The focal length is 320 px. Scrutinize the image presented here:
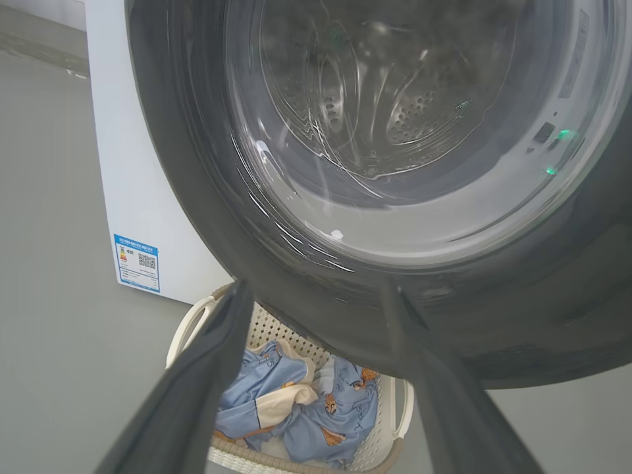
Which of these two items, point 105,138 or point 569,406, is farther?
point 569,406

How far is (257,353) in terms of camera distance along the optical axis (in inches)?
18.60

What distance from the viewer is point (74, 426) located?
1.335ft

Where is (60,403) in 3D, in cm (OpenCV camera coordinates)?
(-32.7, 21.3, 41.9)

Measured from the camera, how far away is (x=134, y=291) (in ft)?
1.846

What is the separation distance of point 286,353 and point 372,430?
15.3cm

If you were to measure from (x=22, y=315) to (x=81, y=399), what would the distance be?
16.7 centimetres

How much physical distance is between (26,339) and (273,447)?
378mm

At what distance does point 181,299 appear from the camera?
1.796 feet

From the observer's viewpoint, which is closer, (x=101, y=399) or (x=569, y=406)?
(x=101, y=399)

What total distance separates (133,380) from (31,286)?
0.767 feet

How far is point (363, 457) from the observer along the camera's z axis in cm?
41.3

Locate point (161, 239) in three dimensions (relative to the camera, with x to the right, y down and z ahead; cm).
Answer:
(-21.7, 0.4, 46.5)

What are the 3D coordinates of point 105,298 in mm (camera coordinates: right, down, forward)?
(-342, 100, 538)

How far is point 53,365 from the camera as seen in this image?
44.8cm

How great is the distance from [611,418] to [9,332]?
3.601 feet

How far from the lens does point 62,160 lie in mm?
744

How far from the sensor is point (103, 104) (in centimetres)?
35.0

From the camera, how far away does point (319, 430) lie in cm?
43.3

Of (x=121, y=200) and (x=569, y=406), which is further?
(x=569, y=406)

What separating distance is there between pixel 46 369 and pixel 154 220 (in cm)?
24.8
